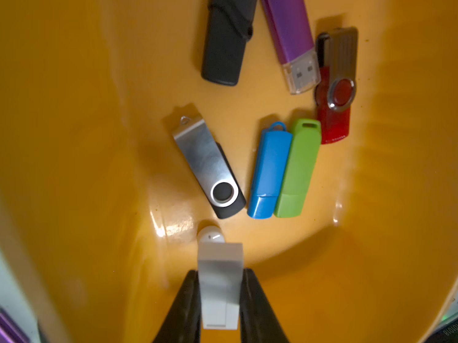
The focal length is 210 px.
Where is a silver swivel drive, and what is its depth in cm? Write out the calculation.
Pixel: (209, 164)
Endpoints: (182, 117), (236, 212)
Size in pixels = sqrt((236 - 182)^2 + (212 - 117)^2) = 109 px
Physical size ≈ 6.0 cm
Distance from the camera = focal length * physical size / size in pixels = 210 * 6.0 / 109 = 11.6 cm
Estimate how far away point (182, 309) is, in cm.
6.9
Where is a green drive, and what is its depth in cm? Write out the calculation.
Pixel: (297, 168)
Endpoints: (288, 217), (310, 119)
Size in pixels = sqrt((310 - 288)^2 + (217 - 119)^2) = 100 px
Physical size ≈ 5.9 cm
Distance from the camera = focal length * physical size / size in pixels = 210 * 5.9 / 100 = 12.4 cm
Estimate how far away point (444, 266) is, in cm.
10.6
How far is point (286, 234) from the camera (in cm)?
15.1
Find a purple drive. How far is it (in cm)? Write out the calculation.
Pixel: (288, 22)
Endpoints: (273, 40), (311, 31)
Size in pixels = sqrt((311 - 273)^2 + (40 - 31)^2) = 39 px
Physical size ≈ 1.8 cm
Distance from the camera = focal length * physical size / size in pixels = 210 * 1.8 / 39 = 9.7 cm
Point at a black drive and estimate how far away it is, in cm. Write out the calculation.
Pixel: (224, 44)
Endpoints: (207, 28), (252, 34)
Size in pixels = sqrt((252 - 207)^2 + (34 - 28)^2) = 45 px
Physical size ≈ 2.0 cm
Distance from the camera = focal length * physical size / size in pixels = 210 * 2.0 / 45 = 9.3 cm
